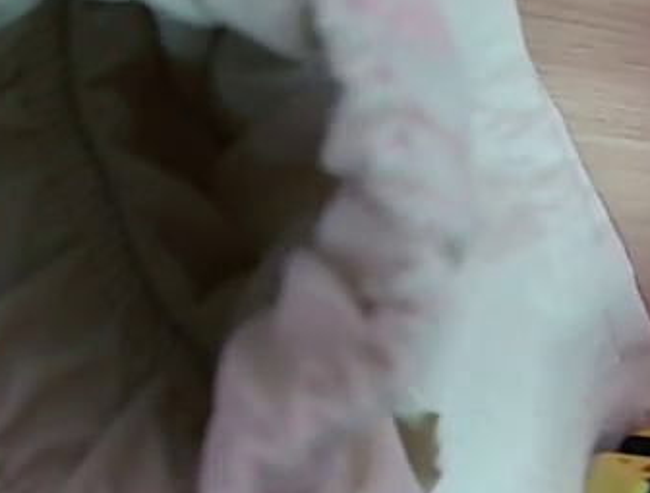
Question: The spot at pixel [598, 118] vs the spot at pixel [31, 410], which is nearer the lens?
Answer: The spot at pixel [31, 410]

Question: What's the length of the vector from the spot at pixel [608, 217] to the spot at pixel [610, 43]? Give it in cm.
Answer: 6.6 cm

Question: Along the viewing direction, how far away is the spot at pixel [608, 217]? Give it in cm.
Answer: 28.2 cm

